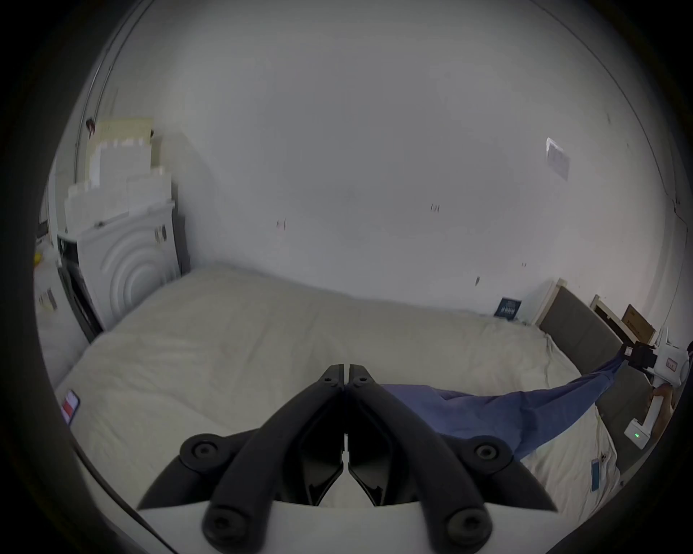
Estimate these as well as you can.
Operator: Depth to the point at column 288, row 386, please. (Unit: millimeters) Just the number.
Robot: 460
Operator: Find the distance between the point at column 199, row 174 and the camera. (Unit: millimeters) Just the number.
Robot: 782
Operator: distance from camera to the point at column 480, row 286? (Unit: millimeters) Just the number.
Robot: 912
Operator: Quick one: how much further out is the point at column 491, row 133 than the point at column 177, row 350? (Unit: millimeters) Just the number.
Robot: 156
